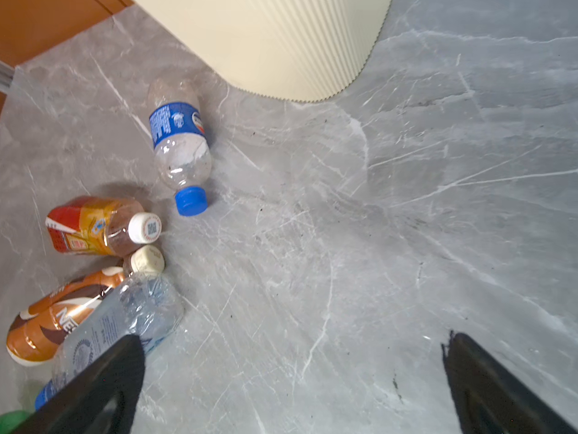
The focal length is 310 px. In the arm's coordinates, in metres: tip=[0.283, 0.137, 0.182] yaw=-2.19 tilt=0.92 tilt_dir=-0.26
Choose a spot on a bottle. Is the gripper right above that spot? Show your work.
Bottle: at (95, 224)
Where the gripper would land: (383, 321)
Error right in the image ≈ -0.277 m
Error up in the image ≈ 0.085 m
Image right, in the arm's axes = (cos(yaw), sin(yaw)) = (cos(-2.19), sin(-2.19)) = (-0.580, -0.814)
Image up, in the arm's axes = (-sin(yaw), cos(yaw)) = (0.814, -0.580)
Move = error right × image right + error up × image up = -0.277 × (-0.580, -0.814) + 0.085 × (0.814, -0.580) = (0.230, 0.176) m
New position = tip + move = (0.283, 0.137) + (0.230, 0.176) = (0.513, 0.313) m
Length of the move = √(0.230² + 0.176²) = 0.290 m
Lined up (within 0.02 m)? 0.290 ≥ 0.02, so no
